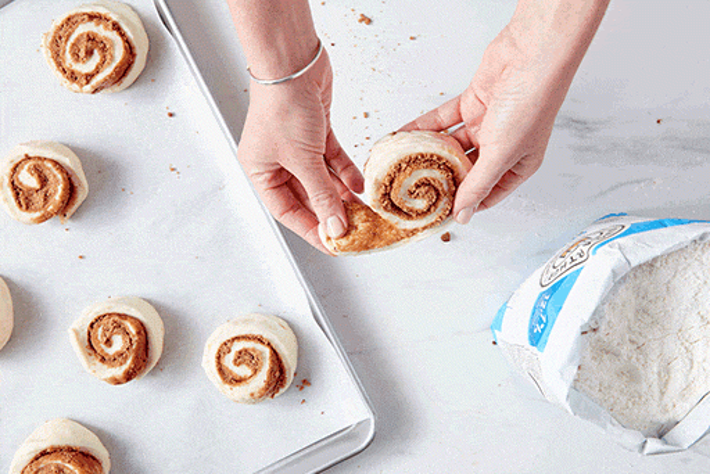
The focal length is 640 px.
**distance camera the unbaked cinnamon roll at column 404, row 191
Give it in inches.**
It's roughly 20.3 in from the lens.

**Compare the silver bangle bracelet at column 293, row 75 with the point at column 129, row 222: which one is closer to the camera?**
the silver bangle bracelet at column 293, row 75

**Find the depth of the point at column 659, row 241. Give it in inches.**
20.1 in from the camera.

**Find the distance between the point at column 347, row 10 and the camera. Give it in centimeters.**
Maybe 65.2 cm.

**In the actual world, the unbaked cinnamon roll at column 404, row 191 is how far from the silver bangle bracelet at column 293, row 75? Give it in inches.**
Close to 5.0 in.

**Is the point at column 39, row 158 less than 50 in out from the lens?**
Yes.

